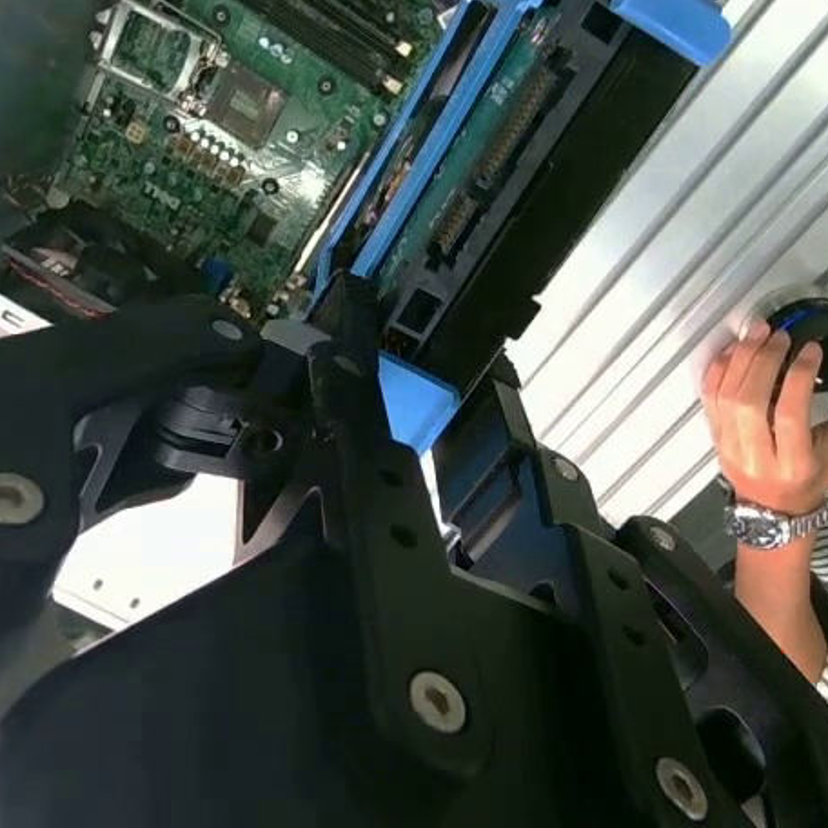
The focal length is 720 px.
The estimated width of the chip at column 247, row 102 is 4.3 cm.
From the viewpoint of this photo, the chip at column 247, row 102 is 45.6 cm away.
